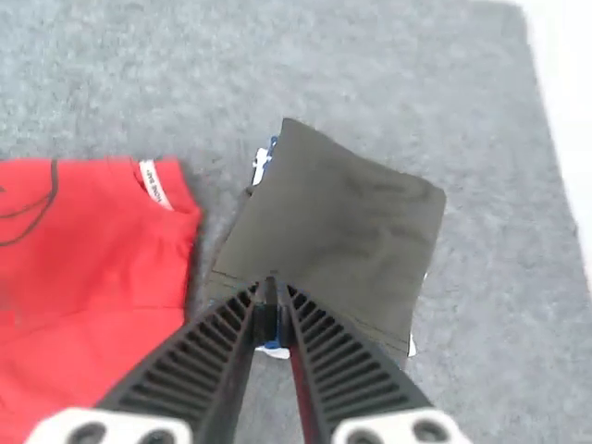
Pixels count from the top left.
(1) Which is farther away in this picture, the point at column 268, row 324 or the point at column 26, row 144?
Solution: The point at column 26, row 144
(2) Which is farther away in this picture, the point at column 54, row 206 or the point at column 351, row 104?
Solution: The point at column 351, row 104
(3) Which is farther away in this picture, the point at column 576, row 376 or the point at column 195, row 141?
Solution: The point at column 576, row 376
